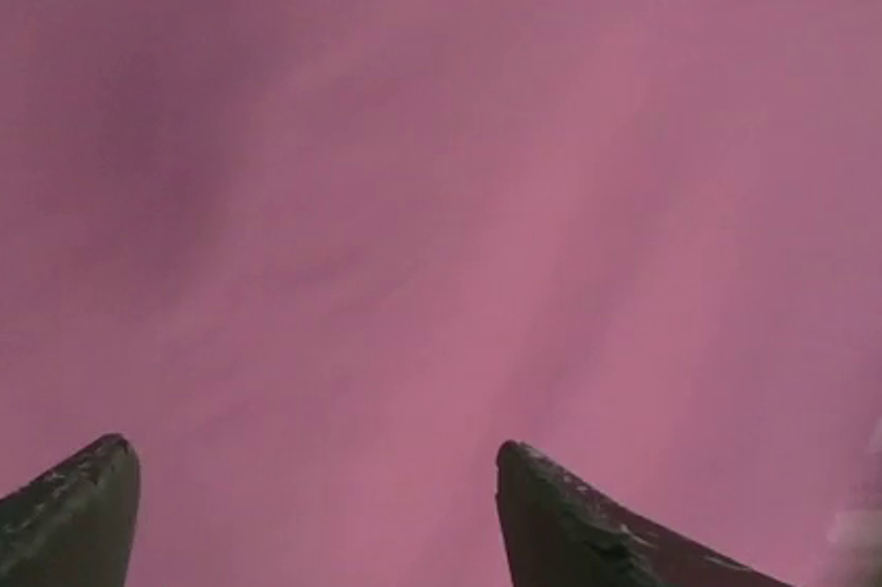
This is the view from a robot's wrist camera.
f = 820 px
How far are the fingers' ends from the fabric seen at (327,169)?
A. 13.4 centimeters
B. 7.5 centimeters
A. 13.4 centimeters
